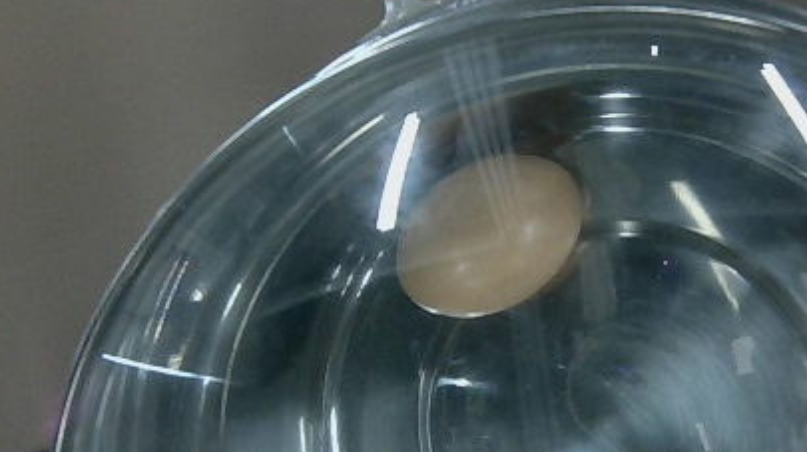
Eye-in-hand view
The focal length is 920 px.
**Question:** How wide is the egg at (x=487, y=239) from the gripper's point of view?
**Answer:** roughly 5.9 cm

